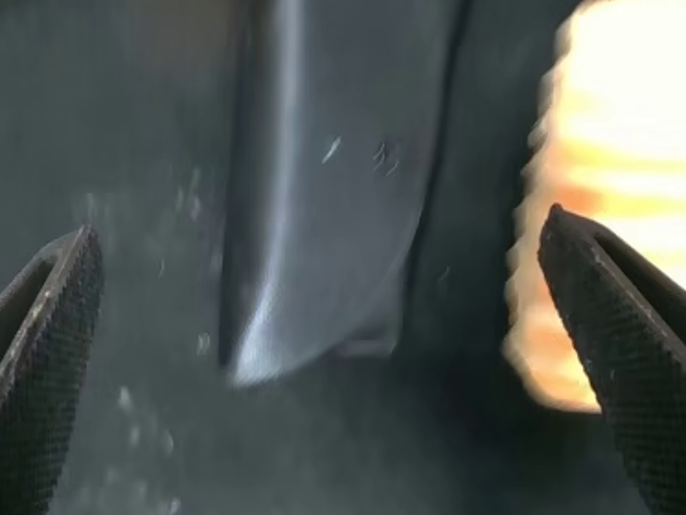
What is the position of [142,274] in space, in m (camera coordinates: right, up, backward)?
(-0.079, -0.007, -0.227)

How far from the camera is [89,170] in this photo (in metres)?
0.212

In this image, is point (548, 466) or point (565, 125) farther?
point (548, 466)

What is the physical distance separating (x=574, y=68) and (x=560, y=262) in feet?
0.349

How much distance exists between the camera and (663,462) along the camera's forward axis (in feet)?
0.294

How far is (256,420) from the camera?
254 mm

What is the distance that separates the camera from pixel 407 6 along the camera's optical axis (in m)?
0.183

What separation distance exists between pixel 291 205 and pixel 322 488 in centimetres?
14.6

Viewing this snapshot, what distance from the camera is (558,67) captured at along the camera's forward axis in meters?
0.210

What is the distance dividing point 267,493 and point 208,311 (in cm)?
9.3

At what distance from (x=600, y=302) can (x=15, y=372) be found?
94mm

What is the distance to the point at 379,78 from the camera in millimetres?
185

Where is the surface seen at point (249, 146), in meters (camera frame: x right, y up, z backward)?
(-0.031, 0.036, -0.192)

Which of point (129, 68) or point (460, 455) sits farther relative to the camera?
point (460, 455)

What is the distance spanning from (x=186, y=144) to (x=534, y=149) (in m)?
0.128

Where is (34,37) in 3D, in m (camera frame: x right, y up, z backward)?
(-0.107, 0.077, -0.195)

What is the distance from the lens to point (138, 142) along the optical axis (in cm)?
21.1

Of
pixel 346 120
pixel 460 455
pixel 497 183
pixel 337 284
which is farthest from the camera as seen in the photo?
pixel 460 455

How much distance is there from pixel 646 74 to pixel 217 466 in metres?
0.220

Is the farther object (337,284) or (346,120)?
(337,284)

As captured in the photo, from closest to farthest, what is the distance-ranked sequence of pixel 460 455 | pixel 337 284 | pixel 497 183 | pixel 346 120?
pixel 346 120
pixel 337 284
pixel 497 183
pixel 460 455

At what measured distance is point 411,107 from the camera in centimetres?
19.5

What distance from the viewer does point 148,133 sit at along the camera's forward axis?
210 millimetres
